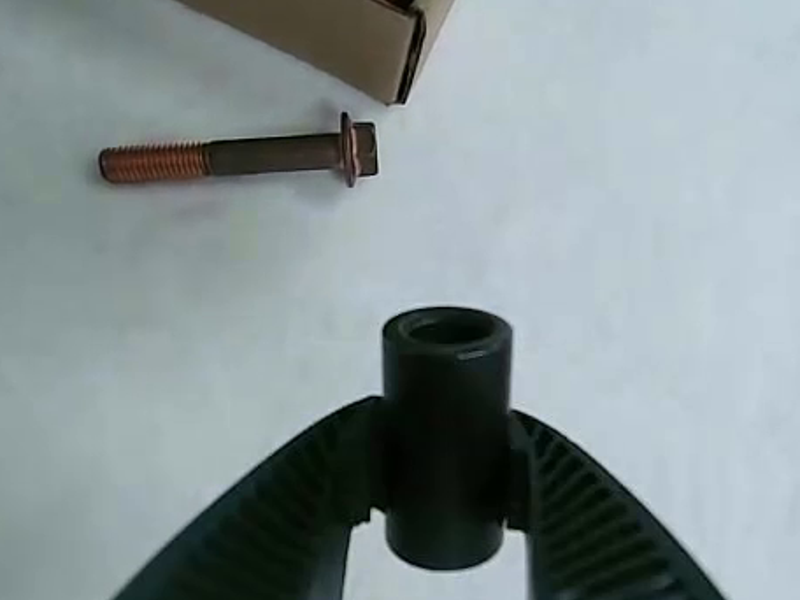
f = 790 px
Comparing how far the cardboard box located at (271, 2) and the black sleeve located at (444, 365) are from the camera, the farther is the cardboard box.
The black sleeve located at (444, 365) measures 2.0 centimeters across.
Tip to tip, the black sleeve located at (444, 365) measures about 4.4 centimeters.
